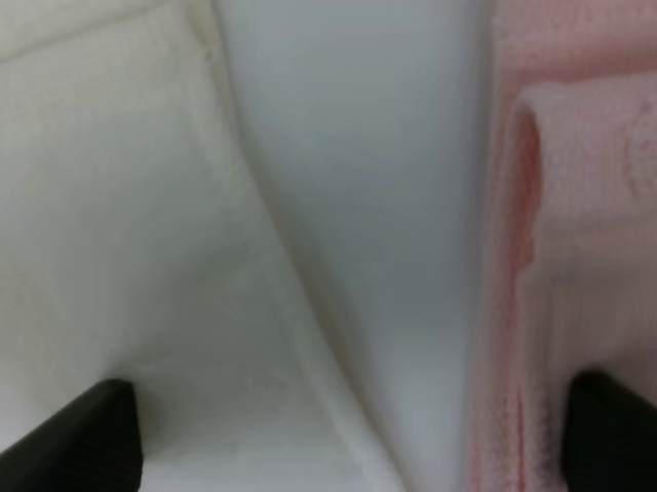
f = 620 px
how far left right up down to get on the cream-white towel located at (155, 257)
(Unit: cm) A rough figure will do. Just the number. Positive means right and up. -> -4, 3
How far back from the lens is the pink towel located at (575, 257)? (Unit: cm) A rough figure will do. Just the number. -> 10
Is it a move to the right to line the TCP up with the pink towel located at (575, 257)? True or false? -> true
